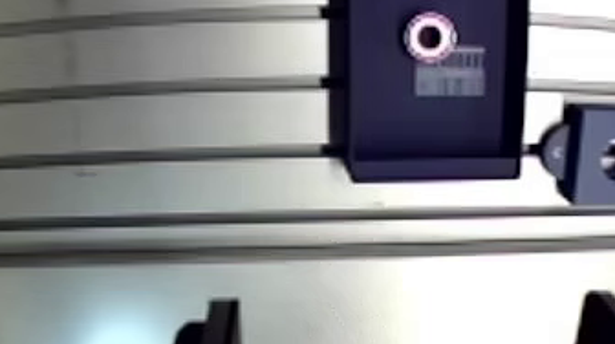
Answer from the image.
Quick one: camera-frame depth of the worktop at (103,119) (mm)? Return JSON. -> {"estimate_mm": 491}
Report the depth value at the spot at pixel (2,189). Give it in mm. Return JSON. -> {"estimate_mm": 499}
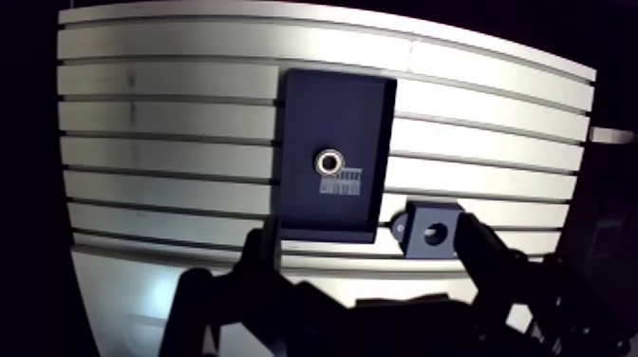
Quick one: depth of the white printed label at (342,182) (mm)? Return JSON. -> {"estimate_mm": 456}
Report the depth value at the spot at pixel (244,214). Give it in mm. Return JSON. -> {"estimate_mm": 477}
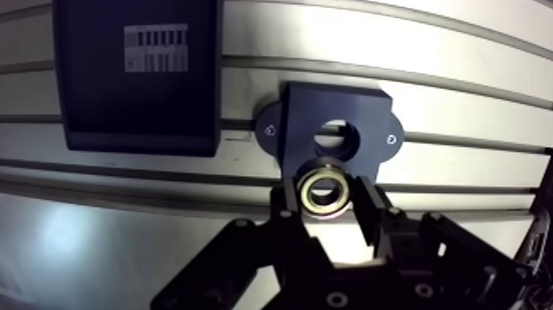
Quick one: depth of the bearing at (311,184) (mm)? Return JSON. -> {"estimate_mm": 175}
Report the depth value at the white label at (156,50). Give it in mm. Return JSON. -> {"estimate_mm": 221}
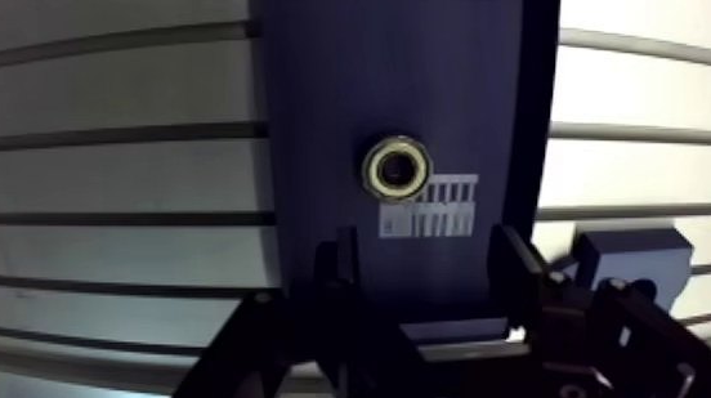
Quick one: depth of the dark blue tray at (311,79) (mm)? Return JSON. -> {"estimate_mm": 222}
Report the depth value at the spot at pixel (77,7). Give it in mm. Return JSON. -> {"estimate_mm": 204}
